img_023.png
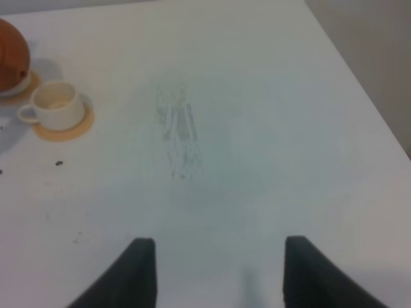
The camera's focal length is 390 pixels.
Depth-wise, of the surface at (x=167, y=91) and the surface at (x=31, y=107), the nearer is the surface at (x=31, y=107).
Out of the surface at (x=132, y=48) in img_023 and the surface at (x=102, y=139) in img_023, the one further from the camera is the surface at (x=132, y=48) in img_023.
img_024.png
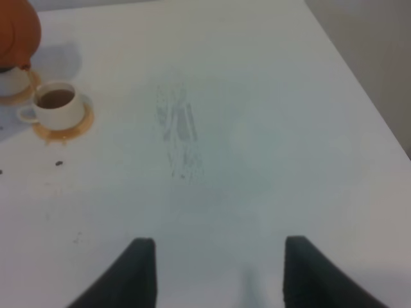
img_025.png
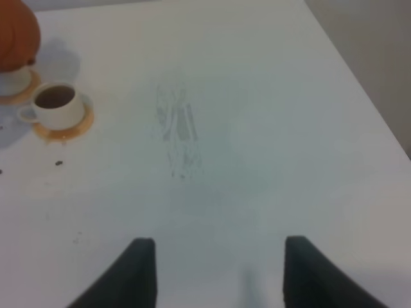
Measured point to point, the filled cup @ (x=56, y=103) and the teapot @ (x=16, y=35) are 0.103 m apart.
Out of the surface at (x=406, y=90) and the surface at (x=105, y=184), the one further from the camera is the surface at (x=406, y=90).
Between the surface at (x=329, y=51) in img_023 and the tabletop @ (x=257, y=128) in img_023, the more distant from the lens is the surface at (x=329, y=51) in img_023.
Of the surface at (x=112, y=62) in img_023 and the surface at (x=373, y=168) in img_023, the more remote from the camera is the surface at (x=112, y=62) in img_023.
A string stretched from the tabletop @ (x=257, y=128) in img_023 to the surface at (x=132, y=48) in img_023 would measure 0.247 m.
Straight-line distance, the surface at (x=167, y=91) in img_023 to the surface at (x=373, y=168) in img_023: 0.281 m.
